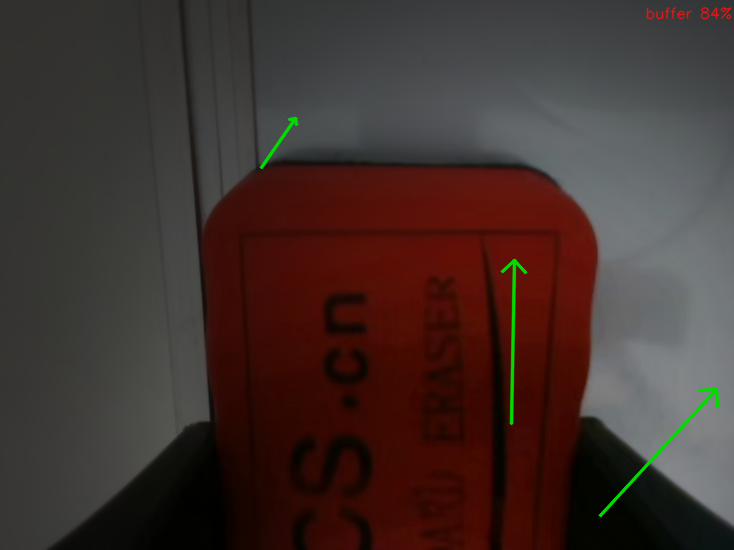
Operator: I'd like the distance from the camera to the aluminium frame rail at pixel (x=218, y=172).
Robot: About 3.9 inches
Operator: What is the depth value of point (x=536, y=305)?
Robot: About 3.3 inches
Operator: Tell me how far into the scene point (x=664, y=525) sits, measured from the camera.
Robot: About 2.8 inches
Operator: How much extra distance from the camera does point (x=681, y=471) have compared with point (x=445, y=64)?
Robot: About 0.9 inches
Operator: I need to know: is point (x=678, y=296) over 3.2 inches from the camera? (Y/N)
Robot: Y
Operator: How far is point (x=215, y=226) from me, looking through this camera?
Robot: About 3.2 inches
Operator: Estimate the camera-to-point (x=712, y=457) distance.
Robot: About 4.5 inches
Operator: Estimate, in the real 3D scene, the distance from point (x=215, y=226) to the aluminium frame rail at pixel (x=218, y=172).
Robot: About 0.8 inches
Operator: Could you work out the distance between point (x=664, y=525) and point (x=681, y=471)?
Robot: About 2.0 inches
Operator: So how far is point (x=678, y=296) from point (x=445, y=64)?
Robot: About 2.3 inches
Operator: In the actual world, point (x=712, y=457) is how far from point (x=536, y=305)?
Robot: About 2.5 inches
